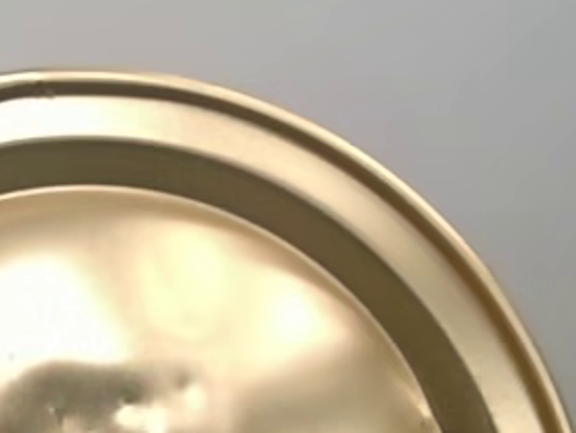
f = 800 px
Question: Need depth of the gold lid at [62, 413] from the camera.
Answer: The gold lid at [62, 413] sits about 5.1 inches away.

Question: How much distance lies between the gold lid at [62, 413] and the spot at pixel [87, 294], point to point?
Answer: Roughly 0.8 inches.

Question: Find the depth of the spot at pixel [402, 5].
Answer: Depth: 15.3 inches.

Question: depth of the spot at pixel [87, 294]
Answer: About 5.4 inches from the camera.

